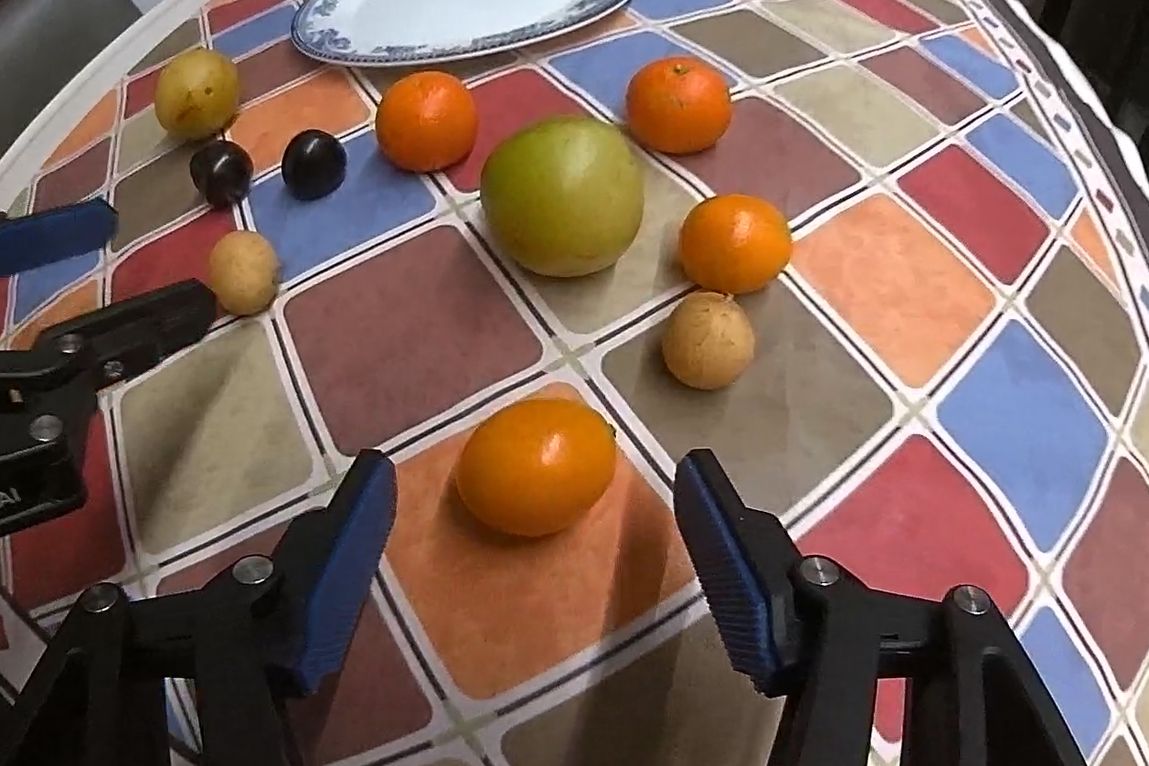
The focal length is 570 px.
I need the width of the green fruit seen at (564, 183).
Options: 46 millimeters | 31 millimeters | 67 millimeters | 21 millimeters
46 millimeters

I need the width of the small brown fruit seen at (707, 335).
Options: 14 millimeters | 25 millimeters
25 millimeters

Estimate how far from the lens the small brown fruit seen at (707, 335) is.
Options: 232 millimeters | 391 millimeters | 137 millimeters | 660 millimeters
137 millimeters

